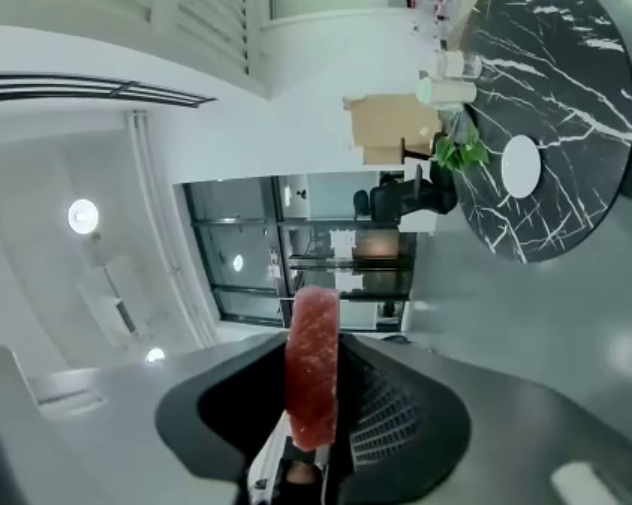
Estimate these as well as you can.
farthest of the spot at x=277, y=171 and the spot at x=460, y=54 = spot at x=277, y=171
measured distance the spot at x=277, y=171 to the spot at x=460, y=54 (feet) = 10.5
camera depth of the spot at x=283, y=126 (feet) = 10.0
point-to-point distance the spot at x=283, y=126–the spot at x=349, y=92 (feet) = 3.6
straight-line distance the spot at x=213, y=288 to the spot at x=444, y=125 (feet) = 18.6
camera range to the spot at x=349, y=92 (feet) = 8.8
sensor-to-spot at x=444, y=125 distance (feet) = 7.7
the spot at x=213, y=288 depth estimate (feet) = 17.4
